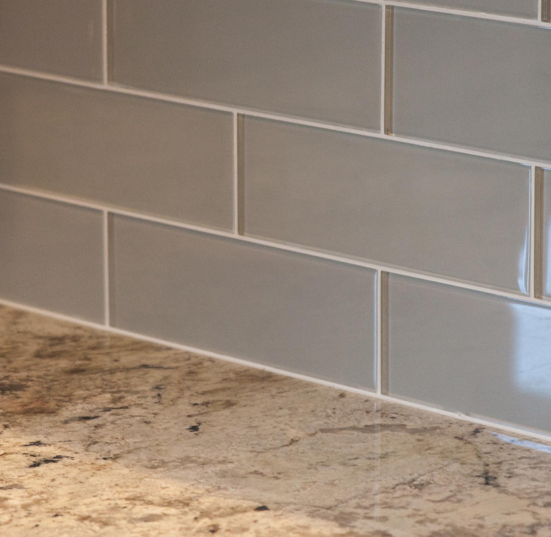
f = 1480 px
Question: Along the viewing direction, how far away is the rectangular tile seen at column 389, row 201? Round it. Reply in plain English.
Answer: Seen from the camera, the rectangular tile seen at column 389, row 201 lies at a depth of 86 centimetres.

